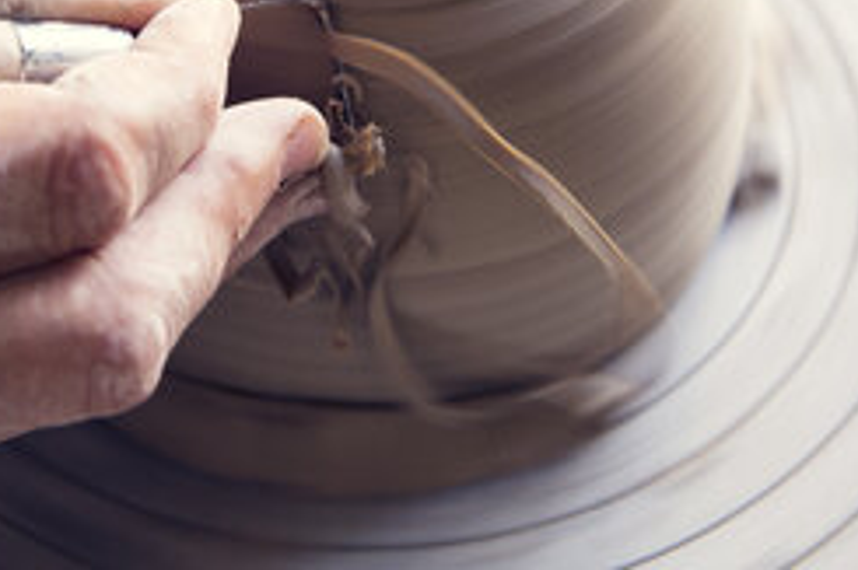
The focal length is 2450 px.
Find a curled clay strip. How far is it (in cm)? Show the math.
Position in the image: (506, 162)
Endpoints: (330, 33), (660, 305)
Size in the image = sqrt((660 - 330)^2 + (305 - 33)^2) = 428 px
True size: about 5.5 cm
Distance = focal length * true size / size in the image = 2450 * 5.5 / 428 = 31.5 cm
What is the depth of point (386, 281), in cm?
33.5
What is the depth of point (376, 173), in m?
0.325
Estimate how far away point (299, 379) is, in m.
0.348
